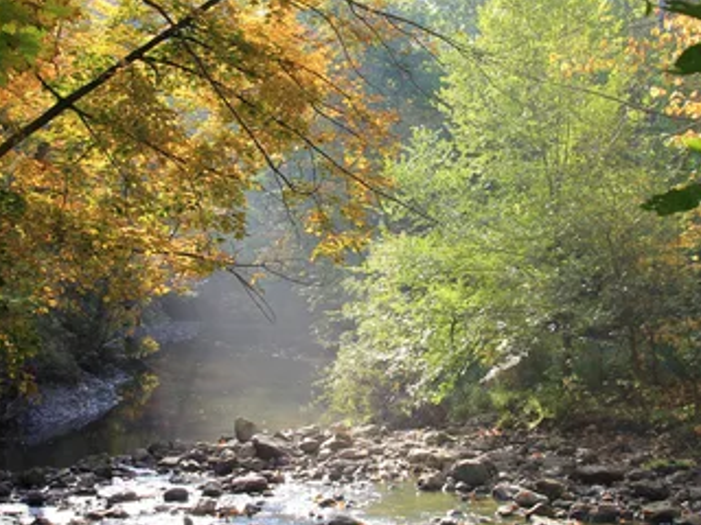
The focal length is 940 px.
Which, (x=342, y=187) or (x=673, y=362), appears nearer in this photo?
(x=342, y=187)

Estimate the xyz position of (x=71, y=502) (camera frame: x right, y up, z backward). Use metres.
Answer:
(-3.66, -3.13, -12.29)

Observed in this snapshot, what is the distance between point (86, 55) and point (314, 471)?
338 inches

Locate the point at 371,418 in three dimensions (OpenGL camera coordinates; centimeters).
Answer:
(44, -342, -2080)

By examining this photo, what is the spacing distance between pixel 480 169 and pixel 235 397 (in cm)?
971

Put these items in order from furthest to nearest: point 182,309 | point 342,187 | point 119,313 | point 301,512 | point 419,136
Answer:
point 182,309
point 419,136
point 119,313
point 301,512
point 342,187

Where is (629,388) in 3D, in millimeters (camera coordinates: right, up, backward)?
(4833, -2170, -16624)

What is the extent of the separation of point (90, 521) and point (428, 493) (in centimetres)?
465

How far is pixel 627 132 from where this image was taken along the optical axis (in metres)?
17.0

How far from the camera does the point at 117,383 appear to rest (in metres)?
24.3

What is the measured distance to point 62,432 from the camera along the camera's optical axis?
61.4ft

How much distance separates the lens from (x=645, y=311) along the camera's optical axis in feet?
51.3

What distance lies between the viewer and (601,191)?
52.2ft

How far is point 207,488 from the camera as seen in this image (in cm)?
1324

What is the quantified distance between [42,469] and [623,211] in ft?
33.0

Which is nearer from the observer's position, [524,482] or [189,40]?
[189,40]

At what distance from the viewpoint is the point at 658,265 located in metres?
15.4

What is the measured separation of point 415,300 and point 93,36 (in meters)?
11.2

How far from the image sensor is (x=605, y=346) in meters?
17.2

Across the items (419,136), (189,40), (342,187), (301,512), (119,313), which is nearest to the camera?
(189,40)

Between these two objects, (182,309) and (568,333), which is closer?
(568,333)

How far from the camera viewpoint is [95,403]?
2206 cm

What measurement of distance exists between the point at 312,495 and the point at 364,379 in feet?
27.0
